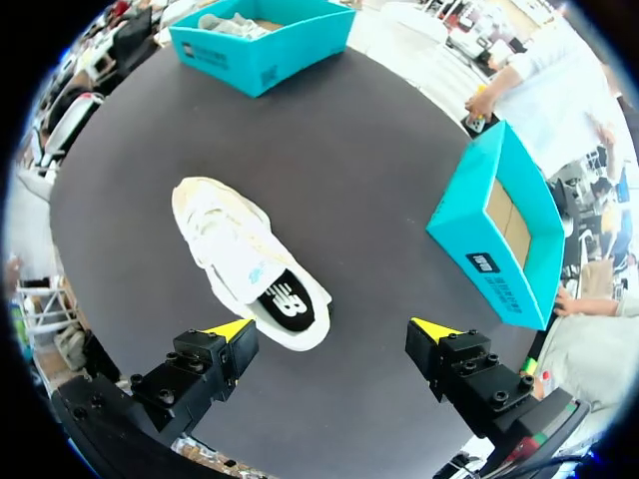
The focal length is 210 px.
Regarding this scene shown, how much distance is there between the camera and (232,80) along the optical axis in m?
0.29

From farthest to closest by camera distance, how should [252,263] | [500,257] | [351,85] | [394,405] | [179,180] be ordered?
[351,85] > [394,405] > [179,180] > [500,257] > [252,263]

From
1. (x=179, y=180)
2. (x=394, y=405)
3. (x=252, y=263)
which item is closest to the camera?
(x=252, y=263)

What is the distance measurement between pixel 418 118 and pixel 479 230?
30.3cm

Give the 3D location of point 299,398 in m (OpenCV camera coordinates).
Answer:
(-0.058, 0.260, 0.285)

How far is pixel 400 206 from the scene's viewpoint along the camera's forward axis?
0.35 m

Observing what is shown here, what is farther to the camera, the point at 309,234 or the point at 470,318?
the point at 470,318

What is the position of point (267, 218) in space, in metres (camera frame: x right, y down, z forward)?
(-0.098, -0.041, 0.300)

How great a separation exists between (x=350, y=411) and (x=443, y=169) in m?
0.52

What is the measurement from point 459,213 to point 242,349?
0.32m

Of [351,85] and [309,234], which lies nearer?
[309,234]

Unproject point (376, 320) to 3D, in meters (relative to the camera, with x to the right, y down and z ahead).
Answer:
(0.071, 0.123, 0.323)

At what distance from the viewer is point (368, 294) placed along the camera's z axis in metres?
0.32

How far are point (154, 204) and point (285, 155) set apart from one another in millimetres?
253

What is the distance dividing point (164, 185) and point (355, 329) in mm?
414

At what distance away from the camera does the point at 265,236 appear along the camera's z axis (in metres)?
0.22

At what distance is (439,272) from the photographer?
0.35 metres

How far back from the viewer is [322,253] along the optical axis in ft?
1.04

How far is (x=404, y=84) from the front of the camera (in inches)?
15.63

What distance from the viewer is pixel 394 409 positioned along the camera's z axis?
31.4 cm

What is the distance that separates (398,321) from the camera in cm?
33.0

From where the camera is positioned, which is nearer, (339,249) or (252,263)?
(252,263)

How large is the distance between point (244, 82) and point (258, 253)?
1.121ft
